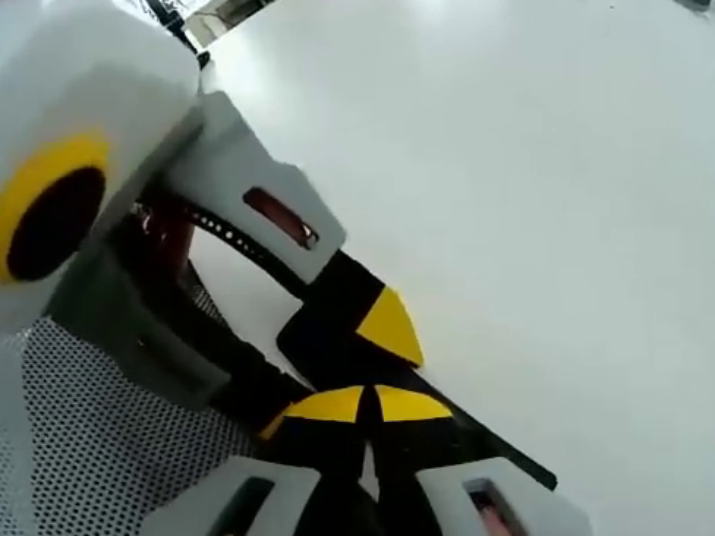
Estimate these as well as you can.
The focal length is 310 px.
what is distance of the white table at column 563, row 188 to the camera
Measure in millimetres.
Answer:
168
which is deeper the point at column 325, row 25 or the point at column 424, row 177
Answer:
point at column 325, row 25
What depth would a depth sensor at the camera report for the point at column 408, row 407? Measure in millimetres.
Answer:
99
